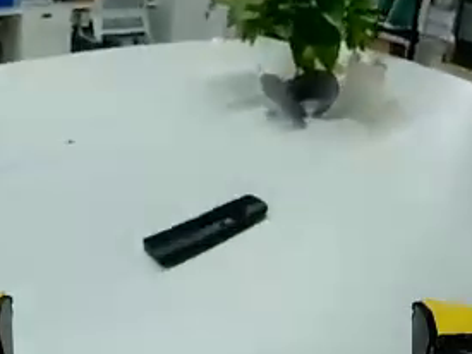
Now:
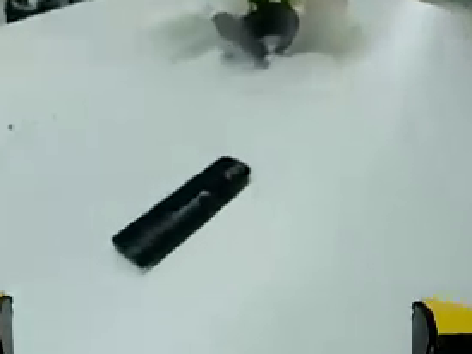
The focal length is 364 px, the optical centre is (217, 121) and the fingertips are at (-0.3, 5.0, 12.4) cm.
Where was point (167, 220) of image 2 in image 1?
[192, 234]
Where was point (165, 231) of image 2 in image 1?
[190, 242]
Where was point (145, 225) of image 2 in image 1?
[173, 235]
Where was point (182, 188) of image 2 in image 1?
[209, 213]
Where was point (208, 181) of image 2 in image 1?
[231, 211]
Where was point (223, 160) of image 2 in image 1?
[247, 197]
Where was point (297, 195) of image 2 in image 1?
[306, 232]
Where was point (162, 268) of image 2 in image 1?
[183, 271]
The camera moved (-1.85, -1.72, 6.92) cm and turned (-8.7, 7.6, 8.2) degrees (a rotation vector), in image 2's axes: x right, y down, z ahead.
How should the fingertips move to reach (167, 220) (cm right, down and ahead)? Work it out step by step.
In image 1: (192, 234)
Lens distortion: small
Corrected for the turn = (192, 234) rotated by (8.7, -7.6, -8.2) degrees = (157, 183)
Parallax in y = 183 - 220 = -37 px
Pixels from centre = 183 - 121 = 62 px
Depth = (focal length * move down - pixels from centre * move ahead) / parallax = (364 * (-1.72) - 62 * 6.92) / (-37) = (-626.08 - 429.04) / (-37) = -1055.12 / (-37) = 28.5 cm
Right of the camera: about -4.1 cm
Down from the camera: about 8.1 cm
From the fingertips = (right, down, depth) - fingertips = (-4.1, 8.1, 28.5) - (-0.3, 5.0, 12.4) = (-3.8, 3.1, 16.1) cm
Would closing now pinch that exact spot? no
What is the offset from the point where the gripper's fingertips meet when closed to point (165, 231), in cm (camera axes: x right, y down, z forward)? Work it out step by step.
In image 1: (190, 242)
Lens distortion: small
Corrected for the turn = (190, 242) rotated by (8.7, -7.6, -8.2) degrees = (156, 191)
Parallax in y = 191 - 231 = -40 px
Pixels from centre = 191 - 121 = 70 px
Depth = (focal length * move down - pixels from centre * move ahead) / parallax = (364 * (-1.72) - 70 * 6.92) / (-40) = (-626.08 - 484.4) / (-40) = -1110.48 / (-40) = 27.8 cm
Right of the camera: about -4.1 cm
Down from the camera: about 8.7 cm
From the fingertips = (right, down, depth) - fingertips = (-4.1, 8.7, 27.8) - (-0.3, 5.0, 12.4) = (-3.8, 3.7, 15.4) cm
Would closing now pinch that exact spot? no
